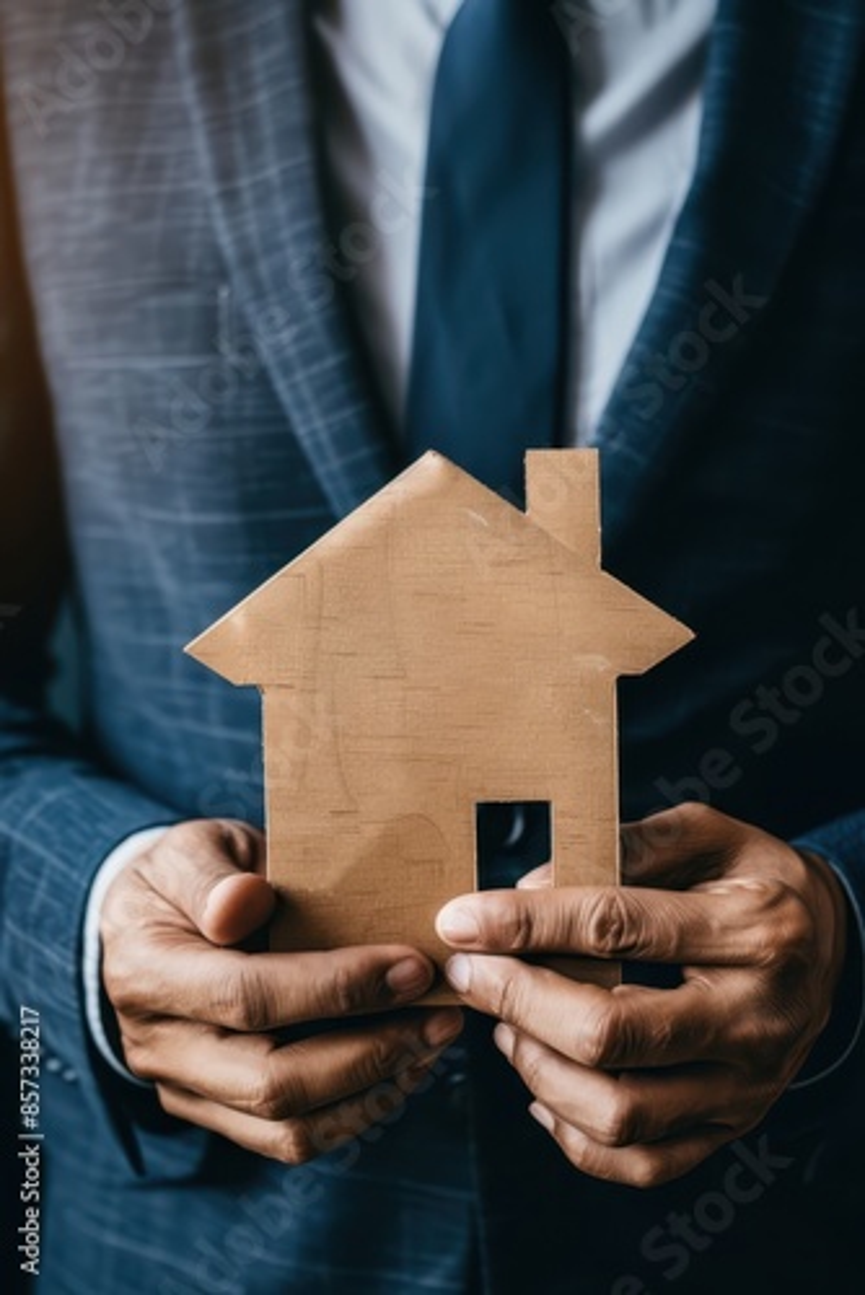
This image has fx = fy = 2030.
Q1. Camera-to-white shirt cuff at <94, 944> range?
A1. 66.2 centimeters

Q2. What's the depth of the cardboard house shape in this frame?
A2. 55.6 centimeters

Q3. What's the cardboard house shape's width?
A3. 15.4 centimeters

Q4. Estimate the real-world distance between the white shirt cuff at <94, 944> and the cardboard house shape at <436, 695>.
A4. 17.5 centimeters

